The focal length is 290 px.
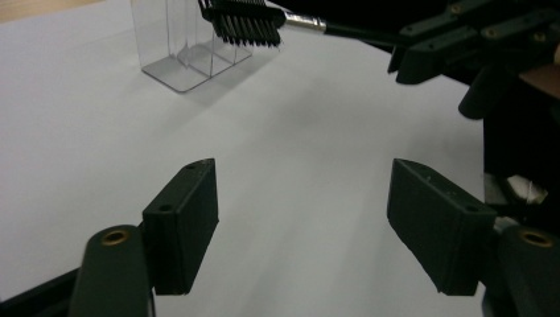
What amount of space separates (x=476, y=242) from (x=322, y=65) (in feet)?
1.169

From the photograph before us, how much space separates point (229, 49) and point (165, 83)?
0.252 ft

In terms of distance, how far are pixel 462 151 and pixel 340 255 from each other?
0.224 meters

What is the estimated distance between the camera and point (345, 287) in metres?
0.189

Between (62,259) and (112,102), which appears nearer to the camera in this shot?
(62,259)

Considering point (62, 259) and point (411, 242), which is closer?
point (411, 242)

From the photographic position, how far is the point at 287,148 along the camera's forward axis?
0.264 meters

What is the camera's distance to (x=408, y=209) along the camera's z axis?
81 mm

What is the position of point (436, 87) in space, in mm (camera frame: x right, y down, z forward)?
(233, -105, 424)

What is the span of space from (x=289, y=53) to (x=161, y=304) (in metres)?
0.329

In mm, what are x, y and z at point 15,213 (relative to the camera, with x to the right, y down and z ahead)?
(-160, 33, 172)

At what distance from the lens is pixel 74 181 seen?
0.194m

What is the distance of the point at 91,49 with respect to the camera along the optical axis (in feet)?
0.969

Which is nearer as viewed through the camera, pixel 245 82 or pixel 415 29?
pixel 415 29

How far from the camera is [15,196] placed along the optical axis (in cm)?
17.8

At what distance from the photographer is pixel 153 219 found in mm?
63

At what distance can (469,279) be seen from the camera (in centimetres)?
6.3

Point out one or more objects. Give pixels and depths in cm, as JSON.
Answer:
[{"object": "container", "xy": [184, 45], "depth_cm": 24.6}]
